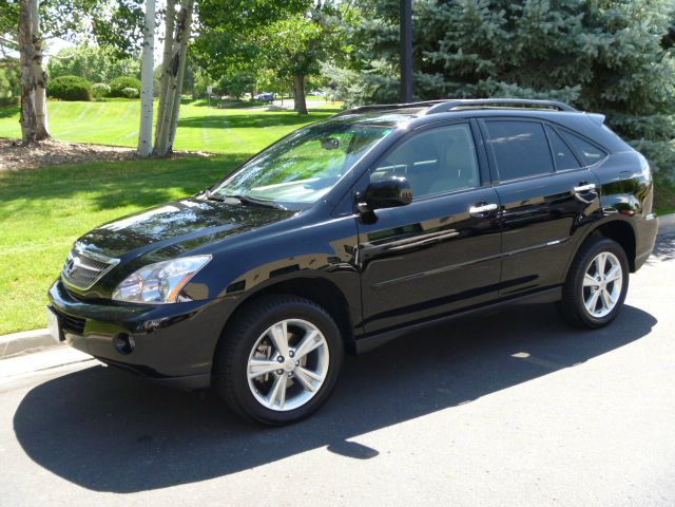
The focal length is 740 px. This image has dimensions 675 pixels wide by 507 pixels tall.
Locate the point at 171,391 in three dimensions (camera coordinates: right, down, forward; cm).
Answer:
(-105, 87, 470)

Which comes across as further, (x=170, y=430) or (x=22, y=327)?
(x=22, y=327)

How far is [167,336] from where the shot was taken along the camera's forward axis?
3.72 meters

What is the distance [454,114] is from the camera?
16.3 feet

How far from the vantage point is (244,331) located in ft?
12.7

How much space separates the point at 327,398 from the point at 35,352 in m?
2.46

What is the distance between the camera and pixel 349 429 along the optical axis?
408 centimetres

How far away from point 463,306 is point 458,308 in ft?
0.15

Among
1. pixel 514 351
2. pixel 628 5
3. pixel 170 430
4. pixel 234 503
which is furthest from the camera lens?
pixel 628 5

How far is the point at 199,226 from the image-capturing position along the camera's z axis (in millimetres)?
4297

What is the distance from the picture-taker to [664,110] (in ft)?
36.7

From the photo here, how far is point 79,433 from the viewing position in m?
4.09

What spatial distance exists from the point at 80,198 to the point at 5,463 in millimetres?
7814

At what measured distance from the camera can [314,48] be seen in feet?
151

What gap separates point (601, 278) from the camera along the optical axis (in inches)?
223

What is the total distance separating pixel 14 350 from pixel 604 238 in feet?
14.7

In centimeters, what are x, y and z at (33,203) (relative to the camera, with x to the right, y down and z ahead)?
(-437, -72, 1066)

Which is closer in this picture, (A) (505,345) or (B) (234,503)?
(B) (234,503)

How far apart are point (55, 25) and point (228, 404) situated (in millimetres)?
21369

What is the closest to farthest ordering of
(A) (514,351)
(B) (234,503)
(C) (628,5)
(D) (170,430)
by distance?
(B) (234,503)
(D) (170,430)
(A) (514,351)
(C) (628,5)

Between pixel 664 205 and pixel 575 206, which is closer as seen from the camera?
pixel 575 206

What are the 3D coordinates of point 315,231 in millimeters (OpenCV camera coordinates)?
(-122, -122, 4176)

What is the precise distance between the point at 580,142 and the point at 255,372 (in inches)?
125
